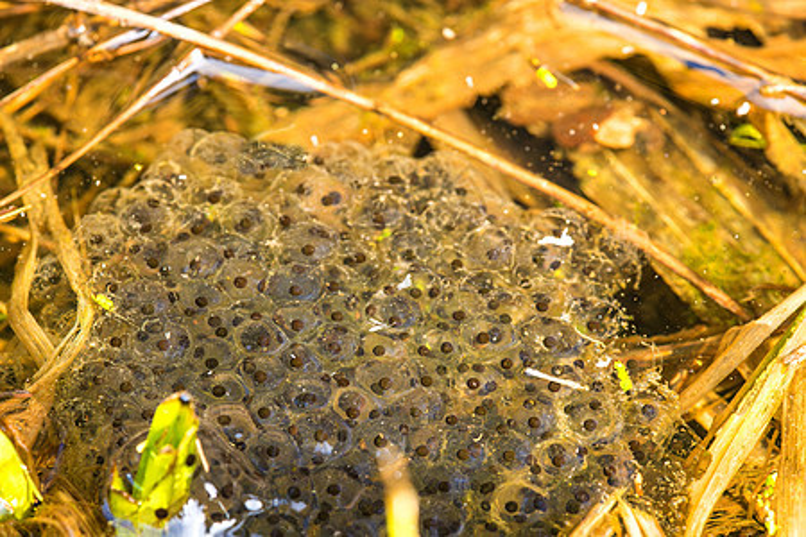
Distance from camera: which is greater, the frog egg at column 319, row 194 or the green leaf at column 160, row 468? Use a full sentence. Out of the frog egg at column 319, row 194 and the green leaf at column 160, row 468, the one further from the camera is the frog egg.
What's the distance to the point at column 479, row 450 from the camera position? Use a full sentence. The point at column 479, row 450 sits 5.8in from the camera.
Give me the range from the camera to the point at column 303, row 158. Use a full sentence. The z-distance from the camera to the point at column 303, row 158 is 6.8in.
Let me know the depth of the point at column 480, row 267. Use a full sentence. Seen from the camera, the point at column 480, row 267 lies at a depth of 6.5in.
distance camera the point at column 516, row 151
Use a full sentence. The point at column 516, row 151 has a depth from the camera of 7.1in.
